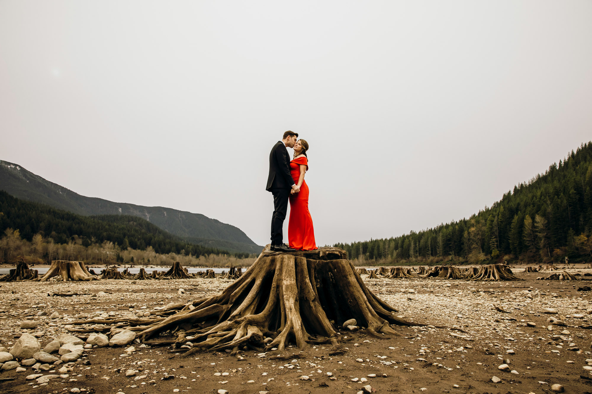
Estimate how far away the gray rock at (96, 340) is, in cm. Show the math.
Opposite edges: (87, 337), (109, 342)
Actual size ≈ 37.3 cm
Size in the image = √((109 − 87)² + (342 − 337)²) = 23 px
Focal length ≈ 300 px
Depth = focal length × actual size ÷ size in the image = 300 × 37.3 ÷ 23 = 486.5 cm
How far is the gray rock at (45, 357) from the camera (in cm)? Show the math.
Opposite edges: (33, 354), (56, 360)
Actual size ≈ 33.8 cm
Size in the image = √((56 − 33)² + (360 − 354)²) = 24 px
Depth = focal length × actual size ÷ size in the image = 300 × 33.8 ÷ 24 = 422.5 cm
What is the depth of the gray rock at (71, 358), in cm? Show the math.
Opposite edges: (60, 358), (80, 355)
Actual size ≈ 28.7 cm
Size in the image = √((80 − 60)² + (358 − 355)²) = 20 px
Depth = focal length × actual size ÷ size in the image = 300 × 28.7 ÷ 20 = 430.5 cm
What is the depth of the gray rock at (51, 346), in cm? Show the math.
Opposite edges: (44, 347), (60, 347)
Actual size ≈ 24.4 cm
Size in the image = 60 − 44 = 16 px
Depth = focal length × actual size ÷ size in the image = 300 × 24.4 ÷ 16 = 457.5 cm
